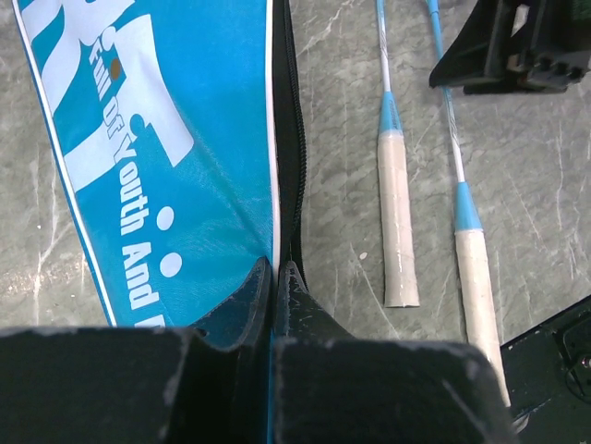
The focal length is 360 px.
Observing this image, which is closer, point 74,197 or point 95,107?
point 95,107

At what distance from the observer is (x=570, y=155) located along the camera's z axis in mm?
421

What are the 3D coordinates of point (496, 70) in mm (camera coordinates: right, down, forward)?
(151, -115, 267)

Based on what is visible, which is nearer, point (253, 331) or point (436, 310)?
point (253, 331)

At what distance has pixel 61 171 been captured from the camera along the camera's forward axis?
267 millimetres

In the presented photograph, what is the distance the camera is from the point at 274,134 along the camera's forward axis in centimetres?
14.1

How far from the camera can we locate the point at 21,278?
26.0 centimetres

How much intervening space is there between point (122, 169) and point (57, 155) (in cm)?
8.9

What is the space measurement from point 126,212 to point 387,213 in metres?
0.217

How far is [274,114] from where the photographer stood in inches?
5.62

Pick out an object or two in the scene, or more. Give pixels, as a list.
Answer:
- teal bag [167, 139]

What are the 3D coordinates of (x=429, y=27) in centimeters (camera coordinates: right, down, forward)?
(15.1, -21.9, 39.7)

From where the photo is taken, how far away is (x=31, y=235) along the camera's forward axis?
0.266 metres

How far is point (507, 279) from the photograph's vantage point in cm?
36.9

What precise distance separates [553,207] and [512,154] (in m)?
0.075

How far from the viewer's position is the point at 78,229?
10.22 inches

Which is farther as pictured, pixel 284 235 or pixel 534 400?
pixel 534 400

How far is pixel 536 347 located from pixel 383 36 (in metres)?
0.356
